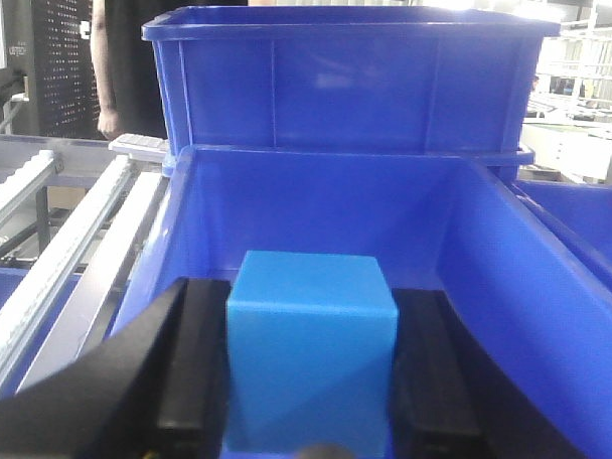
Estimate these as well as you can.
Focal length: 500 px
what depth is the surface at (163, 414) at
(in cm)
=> 8.1 centimeters
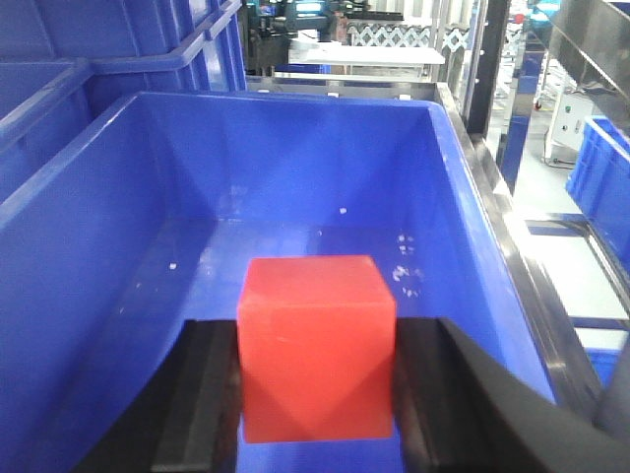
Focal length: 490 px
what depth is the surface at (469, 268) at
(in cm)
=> 32.8 centimeters
